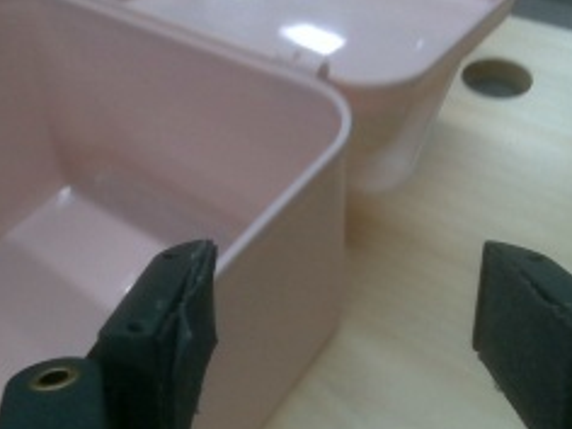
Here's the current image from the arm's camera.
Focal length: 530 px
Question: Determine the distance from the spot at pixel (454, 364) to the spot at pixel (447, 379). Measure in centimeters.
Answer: 0.9 centimeters.

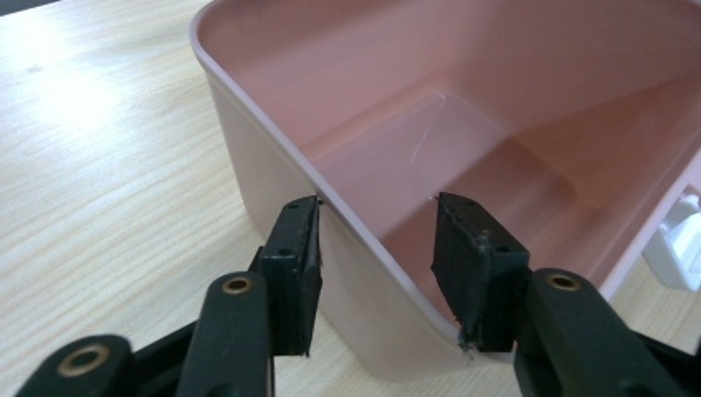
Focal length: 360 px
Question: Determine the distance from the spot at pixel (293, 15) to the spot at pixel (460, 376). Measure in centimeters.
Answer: 20.9 centimeters.

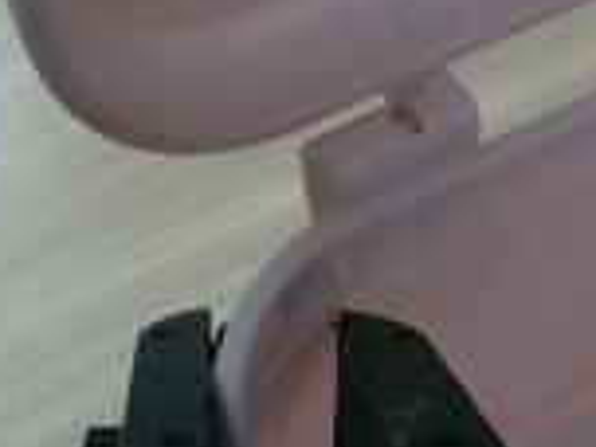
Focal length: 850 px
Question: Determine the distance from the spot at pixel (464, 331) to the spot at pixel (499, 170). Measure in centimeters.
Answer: 6.2 centimeters.

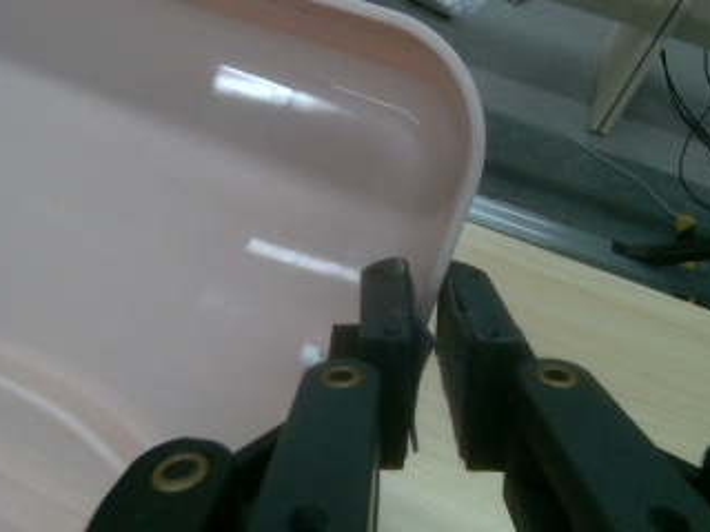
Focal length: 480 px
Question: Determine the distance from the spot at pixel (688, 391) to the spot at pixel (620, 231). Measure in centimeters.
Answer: 97.6 centimeters.

